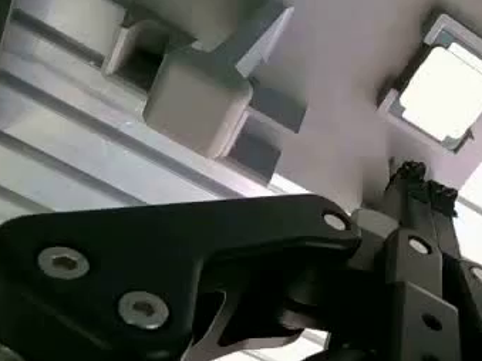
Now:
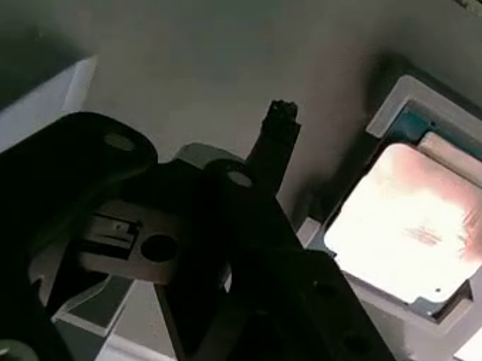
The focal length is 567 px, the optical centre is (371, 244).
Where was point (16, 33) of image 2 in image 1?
out of view
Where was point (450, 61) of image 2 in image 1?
[463, 9]
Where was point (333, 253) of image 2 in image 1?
[402, 109]
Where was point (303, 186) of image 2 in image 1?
[386, 78]
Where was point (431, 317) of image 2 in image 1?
[453, 150]
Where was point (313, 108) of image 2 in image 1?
[395, 33]
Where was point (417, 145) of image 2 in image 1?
[447, 48]
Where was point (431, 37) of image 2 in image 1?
out of view
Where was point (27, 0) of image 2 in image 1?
out of view
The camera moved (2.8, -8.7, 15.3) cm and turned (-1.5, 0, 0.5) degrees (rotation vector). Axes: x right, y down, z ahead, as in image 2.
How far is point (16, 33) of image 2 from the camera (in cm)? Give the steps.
Same point in image 1: out of view, so can't triangulate
Depth by eye ≈ 14.1 cm
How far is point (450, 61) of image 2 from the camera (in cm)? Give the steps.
Same point in image 1: (463, 9)
Lens distortion: small
With the camera's turn undone = (463, 9) rotated by (1.5, 0, -0.5) degrees = (462, -9)
Shift in y = -9 − 61 = -70 px
Pixels from centre = -9 − 244 = -253 px
Depth = (focal length × move down − pixels from centre × move ahead) / shift = (567 × (-8.7) − (-253) × 15.3) / (-70) = (-4932.9 − (-3870.9)) / (-70) = -1062 / (-70) = 15.2 cm
